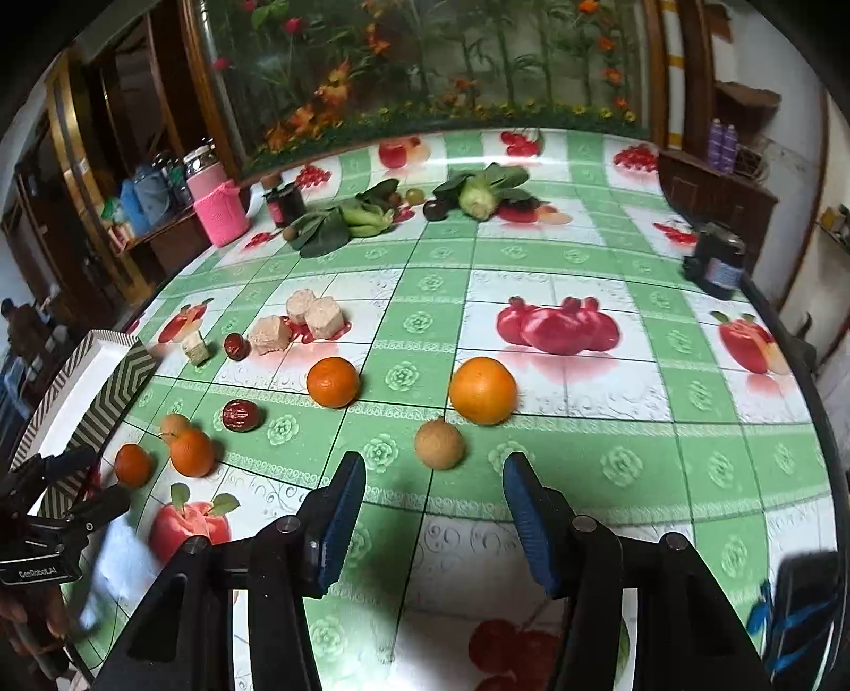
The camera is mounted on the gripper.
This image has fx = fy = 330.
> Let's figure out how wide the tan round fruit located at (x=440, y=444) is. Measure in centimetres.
Approx. 2.6 cm.
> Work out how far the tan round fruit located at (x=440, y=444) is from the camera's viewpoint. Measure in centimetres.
Approx. 14.8 cm.
